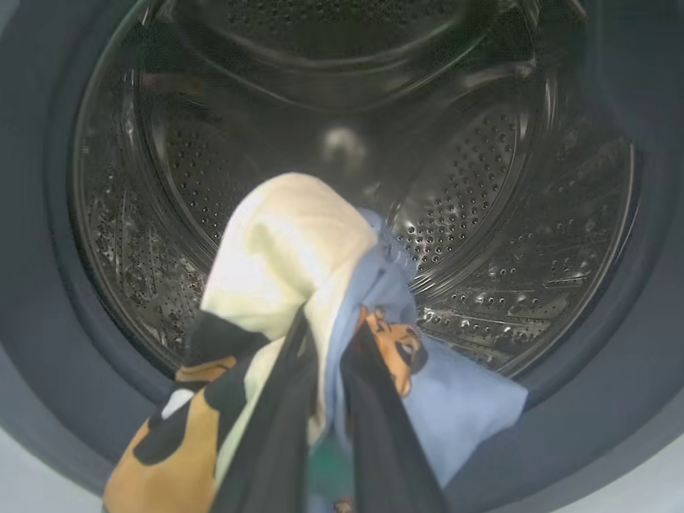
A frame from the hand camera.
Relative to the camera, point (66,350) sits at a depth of 172mm.
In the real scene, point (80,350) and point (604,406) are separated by 275mm, point to point.
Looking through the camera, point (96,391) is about 182mm away.
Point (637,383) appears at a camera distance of 168mm.
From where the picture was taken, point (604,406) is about 181mm away.
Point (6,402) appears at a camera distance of 132mm.
